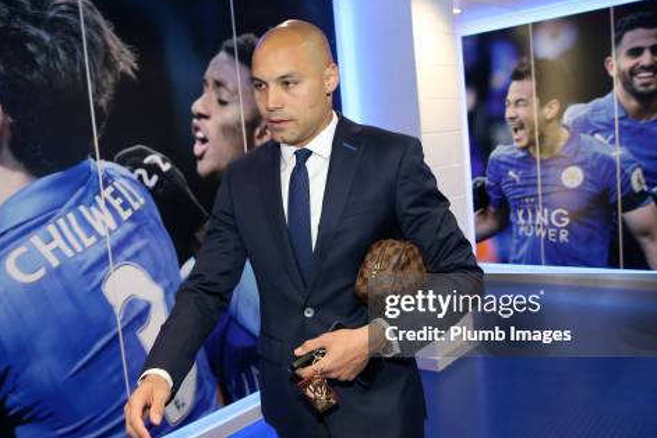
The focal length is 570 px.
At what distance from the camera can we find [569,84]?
6373 millimetres

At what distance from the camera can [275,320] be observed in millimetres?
1326

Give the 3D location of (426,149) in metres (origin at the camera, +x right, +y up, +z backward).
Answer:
(0.72, 0.51, -4.28)

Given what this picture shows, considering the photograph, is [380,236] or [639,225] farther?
[639,225]

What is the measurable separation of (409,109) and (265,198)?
309 cm

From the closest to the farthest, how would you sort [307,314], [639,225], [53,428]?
[307,314]
[53,428]
[639,225]

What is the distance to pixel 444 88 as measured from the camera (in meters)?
4.48

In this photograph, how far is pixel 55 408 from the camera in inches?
105

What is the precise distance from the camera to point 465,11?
6.18m

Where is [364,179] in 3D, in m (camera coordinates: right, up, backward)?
(0.08, 0.09, -1.28)

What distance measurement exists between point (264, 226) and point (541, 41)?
604 cm

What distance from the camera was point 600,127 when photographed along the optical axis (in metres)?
6.27

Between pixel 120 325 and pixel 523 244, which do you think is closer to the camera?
pixel 120 325

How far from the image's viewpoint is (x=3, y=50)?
2.52 meters

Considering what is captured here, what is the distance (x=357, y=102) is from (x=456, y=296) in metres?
3.49

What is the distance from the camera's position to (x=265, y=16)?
3.81 metres

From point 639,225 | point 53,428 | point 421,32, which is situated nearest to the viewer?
point 53,428

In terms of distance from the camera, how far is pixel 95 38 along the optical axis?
2.87m

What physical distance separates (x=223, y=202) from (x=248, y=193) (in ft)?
0.30

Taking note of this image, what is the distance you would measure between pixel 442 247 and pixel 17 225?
7.13 ft

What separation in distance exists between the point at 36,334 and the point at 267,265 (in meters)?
1.84

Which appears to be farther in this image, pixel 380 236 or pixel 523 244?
pixel 523 244

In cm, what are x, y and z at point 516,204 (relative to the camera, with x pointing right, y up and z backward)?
(222, 17, -691)
